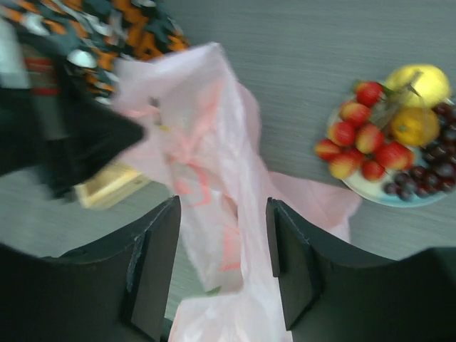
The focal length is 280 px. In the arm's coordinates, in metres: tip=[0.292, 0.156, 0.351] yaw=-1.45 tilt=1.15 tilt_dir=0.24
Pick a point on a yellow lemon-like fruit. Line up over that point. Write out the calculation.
Yellow lemon-like fruit: pixel (415, 126)
Going straight down, the gripper lands at: (276, 232)
Gap right in the image ≈ 0.191 m
Gap up in the image ≈ 0.128 m
Image right, in the arm's axes = (cos(yaw), sin(yaw)) = (cos(-1.45), sin(-1.45)) = (0.121, -0.993)
Image up, in the arm's axes = (-sin(yaw), cos(yaw)) = (0.993, 0.121)
Move = gap right × image right + gap up × image up = 0.191 × (0.121, -0.993) + 0.128 × (0.993, 0.121) = (0.150, -0.174) m
Goal = tip + move = (0.292, 0.156) + (0.150, -0.174) = (0.442, -0.018) m
Length of the move = √(0.150² + (-0.174)²) = 0.230 m
Lined up before moving (within 0.02 m)? 0.230 ≥ 0.02, so no
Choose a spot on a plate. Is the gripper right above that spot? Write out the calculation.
Plate: pixel (369, 190)
Going straight down, the gripper lands at: (276, 232)
Gap right in the image ≈ 0.148 m
Gap up in the image ≈ 0.063 m
Image right, in the arm's axes = (cos(yaw), sin(yaw)) = (cos(-1.45), sin(-1.45)) = (0.121, -0.993)
Image up, in the arm's axes = (-sin(yaw), cos(yaw)) = (0.993, 0.121)
Move = gap right × image right + gap up × image up = 0.148 × (0.121, -0.993) + 0.063 × (0.993, 0.121) = (0.080, -0.139) m
Goal = tip + move = (0.292, 0.156) + (0.080, -0.139) = (0.372, 0.017) m
Length of the move = √(0.080² + (-0.139)²) = 0.160 m
Lined up (within 0.02 m)? 0.160 ≥ 0.02, so no
